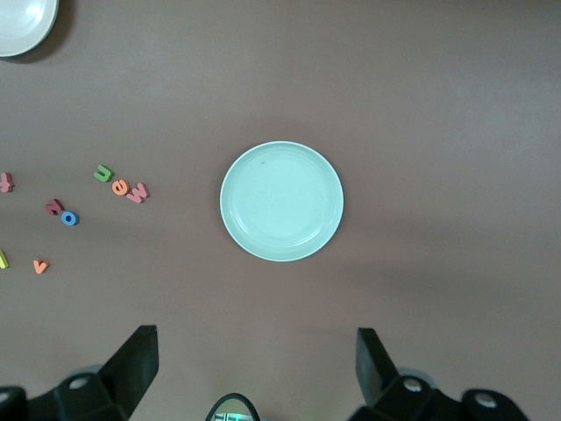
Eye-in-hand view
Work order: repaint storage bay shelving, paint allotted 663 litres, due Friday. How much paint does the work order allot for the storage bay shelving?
663 litres
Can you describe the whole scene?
A pale turquoise plate sits near the middle of a plain grey-brown surface, with small colourful letter shapes scattered to its left. Part of a white dish shows in the top left corner. Black gripper parts reach in from the bottom edge, with a dark curved loop between them.
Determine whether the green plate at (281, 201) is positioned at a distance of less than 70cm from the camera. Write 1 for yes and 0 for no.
1
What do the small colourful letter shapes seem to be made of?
Plastic or foam
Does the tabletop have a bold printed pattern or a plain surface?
The tabletop has a plain, unpatterned surface.
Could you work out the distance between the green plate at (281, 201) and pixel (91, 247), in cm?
35.3
